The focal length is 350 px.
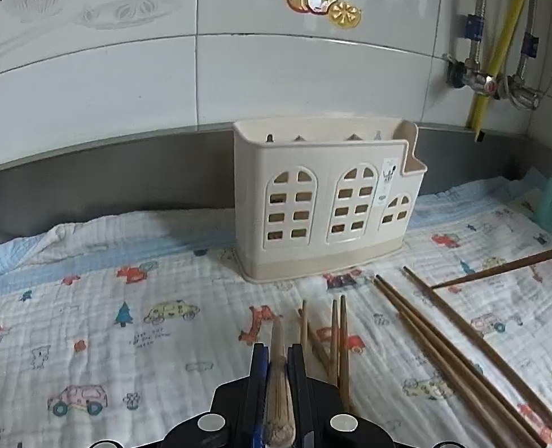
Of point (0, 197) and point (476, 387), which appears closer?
point (476, 387)

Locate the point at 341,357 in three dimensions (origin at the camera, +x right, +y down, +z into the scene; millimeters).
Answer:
(51, 103, 252)

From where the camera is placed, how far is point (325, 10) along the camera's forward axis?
359 millimetres

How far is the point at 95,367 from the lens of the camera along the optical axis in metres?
0.23

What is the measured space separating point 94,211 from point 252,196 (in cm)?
20.8

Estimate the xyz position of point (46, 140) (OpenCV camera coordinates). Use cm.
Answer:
(-25.9, -10.4, 32.6)

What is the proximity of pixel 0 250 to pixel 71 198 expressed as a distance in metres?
0.11

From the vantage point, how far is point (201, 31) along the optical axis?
332 mm

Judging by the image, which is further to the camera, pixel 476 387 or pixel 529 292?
pixel 529 292

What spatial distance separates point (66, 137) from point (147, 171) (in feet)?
0.35

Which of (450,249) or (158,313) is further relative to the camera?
(450,249)

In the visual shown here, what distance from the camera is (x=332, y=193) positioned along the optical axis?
0.983ft

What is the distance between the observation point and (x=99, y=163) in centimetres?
34.4

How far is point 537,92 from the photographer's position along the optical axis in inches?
21.09

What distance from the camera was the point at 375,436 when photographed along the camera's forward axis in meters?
0.06

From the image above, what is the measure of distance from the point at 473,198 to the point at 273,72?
395 millimetres

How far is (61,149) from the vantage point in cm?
33.3

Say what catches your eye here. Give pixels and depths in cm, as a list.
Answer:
- cartoon-printed white cloth [61, 353]: 24.1 cm
